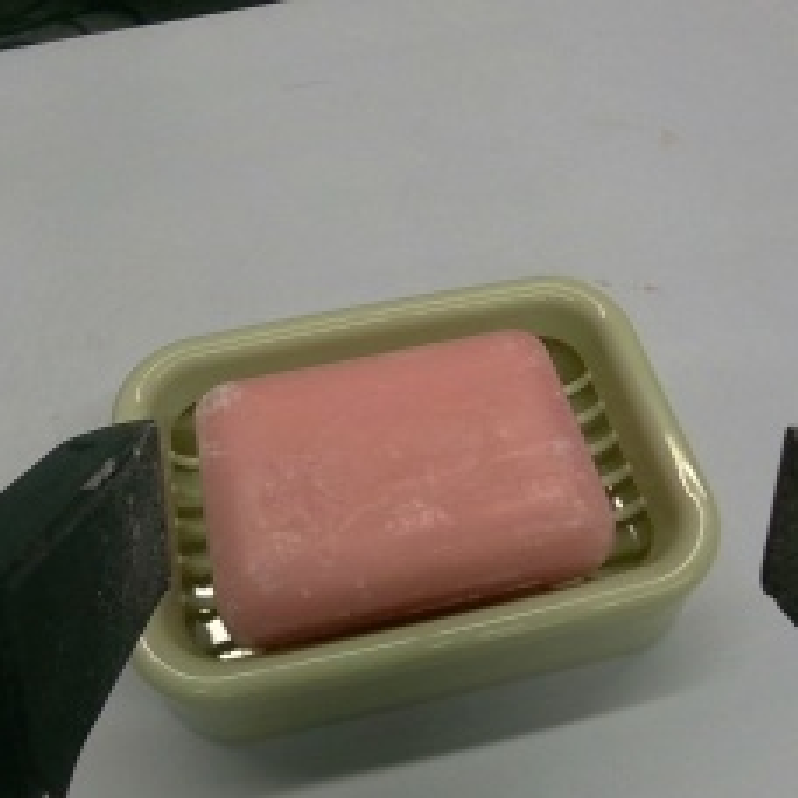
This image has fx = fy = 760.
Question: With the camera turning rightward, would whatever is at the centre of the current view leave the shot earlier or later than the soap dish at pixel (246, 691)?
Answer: Later

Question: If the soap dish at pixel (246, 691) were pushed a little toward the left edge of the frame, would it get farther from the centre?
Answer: Yes

